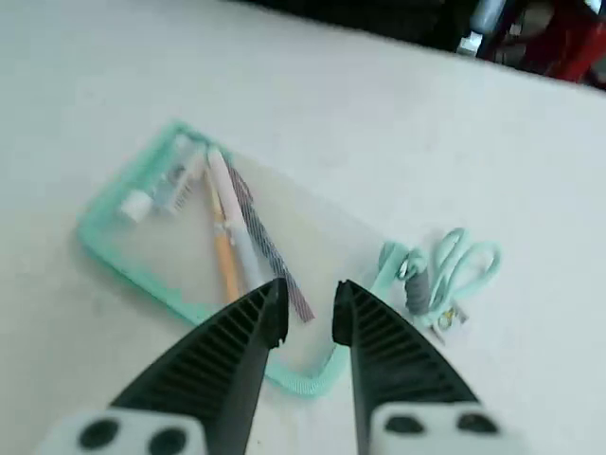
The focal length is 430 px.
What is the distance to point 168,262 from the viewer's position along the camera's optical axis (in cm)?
32.8

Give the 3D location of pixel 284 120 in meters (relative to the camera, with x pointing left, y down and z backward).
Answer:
(0.028, -0.102, -0.408)

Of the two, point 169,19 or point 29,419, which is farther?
point 169,19

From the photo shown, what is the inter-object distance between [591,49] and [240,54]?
108.3 centimetres

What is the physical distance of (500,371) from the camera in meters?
0.316

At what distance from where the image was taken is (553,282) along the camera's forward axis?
14.00 inches

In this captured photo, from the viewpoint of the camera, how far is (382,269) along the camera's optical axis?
0.344 metres

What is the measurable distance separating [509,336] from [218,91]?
0.336 metres

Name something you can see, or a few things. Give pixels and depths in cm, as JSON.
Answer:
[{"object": "pouch", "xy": [124, 257], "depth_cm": 32.4}, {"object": "orange pen", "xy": [224, 266], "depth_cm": 33.1}, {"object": "dark striped pen", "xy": [276, 266], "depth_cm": 33.7}, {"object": "white pen", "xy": [228, 190], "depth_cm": 36.4}]

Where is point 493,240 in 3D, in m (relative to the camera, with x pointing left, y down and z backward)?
(-0.155, 0.011, -0.369)

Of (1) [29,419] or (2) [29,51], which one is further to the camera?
(2) [29,51]

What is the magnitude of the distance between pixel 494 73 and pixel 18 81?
0.482m

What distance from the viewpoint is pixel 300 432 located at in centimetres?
28.3

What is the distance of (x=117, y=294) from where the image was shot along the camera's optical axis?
313 millimetres

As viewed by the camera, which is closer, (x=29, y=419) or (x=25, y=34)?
(x=29, y=419)

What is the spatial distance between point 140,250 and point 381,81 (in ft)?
0.954

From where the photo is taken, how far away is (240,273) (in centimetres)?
33.0

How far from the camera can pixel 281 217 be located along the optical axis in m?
0.359
